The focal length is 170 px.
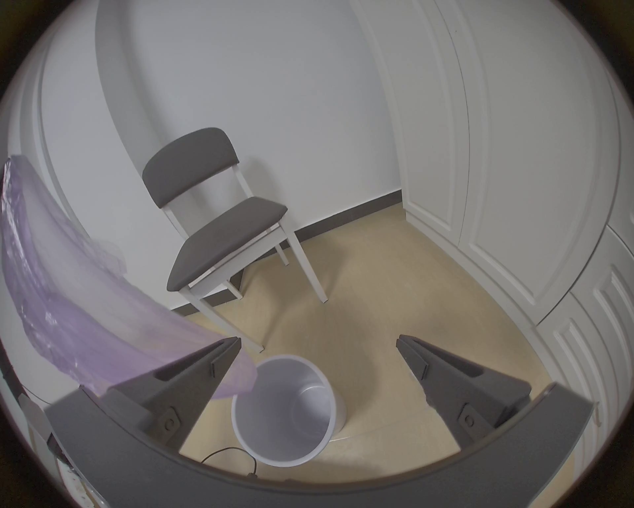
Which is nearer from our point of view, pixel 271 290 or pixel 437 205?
pixel 437 205

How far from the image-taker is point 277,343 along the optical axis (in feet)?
2.050

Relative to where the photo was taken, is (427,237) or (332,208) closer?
(427,237)

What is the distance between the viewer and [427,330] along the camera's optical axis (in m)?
0.468

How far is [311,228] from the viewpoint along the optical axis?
1061 millimetres

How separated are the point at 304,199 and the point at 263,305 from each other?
61.5cm

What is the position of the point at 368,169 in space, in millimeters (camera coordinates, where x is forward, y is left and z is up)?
(913, -303, 496)

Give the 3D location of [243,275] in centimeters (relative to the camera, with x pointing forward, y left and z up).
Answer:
(104.6, 46.9, -13.4)

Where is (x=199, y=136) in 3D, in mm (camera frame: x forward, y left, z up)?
(512, 466, 468)

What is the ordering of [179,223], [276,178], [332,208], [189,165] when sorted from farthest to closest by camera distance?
[332,208], [276,178], [179,223], [189,165]

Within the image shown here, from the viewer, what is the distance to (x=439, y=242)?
2.224ft

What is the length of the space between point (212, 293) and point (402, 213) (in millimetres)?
1209

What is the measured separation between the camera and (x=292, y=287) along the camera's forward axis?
0.833m

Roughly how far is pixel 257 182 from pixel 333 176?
1.386ft

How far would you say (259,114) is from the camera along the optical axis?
0.658 m

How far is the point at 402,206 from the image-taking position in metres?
1.030

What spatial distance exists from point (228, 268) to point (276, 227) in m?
0.175

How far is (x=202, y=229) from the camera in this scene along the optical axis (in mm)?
598

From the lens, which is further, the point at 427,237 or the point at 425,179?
the point at 427,237

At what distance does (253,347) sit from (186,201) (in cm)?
81.4

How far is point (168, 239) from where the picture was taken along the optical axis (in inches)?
25.12

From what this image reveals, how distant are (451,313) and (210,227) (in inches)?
35.92

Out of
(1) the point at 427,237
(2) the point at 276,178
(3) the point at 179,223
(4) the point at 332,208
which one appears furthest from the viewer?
(4) the point at 332,208
